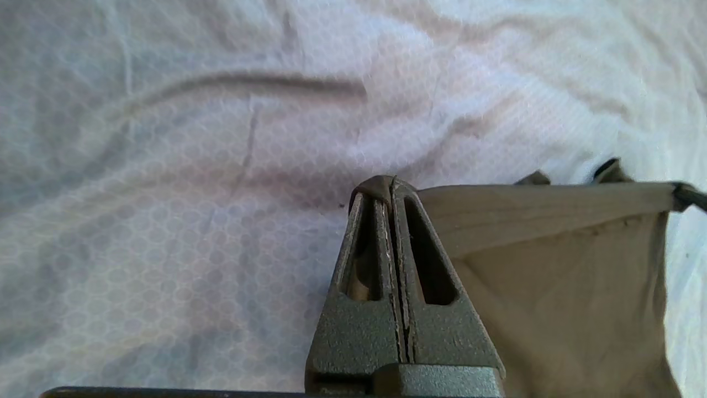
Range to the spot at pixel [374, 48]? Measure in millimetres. approximately 218 millimetres
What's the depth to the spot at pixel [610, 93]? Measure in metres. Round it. approximately 0.40 metres
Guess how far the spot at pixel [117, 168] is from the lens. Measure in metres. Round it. approximately 0.15 metres
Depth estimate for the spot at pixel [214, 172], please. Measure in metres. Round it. approximately 0.17 metres
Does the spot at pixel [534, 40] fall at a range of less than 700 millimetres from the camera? yes
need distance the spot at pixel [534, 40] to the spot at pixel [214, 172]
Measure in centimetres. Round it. approximately 30 centimetres
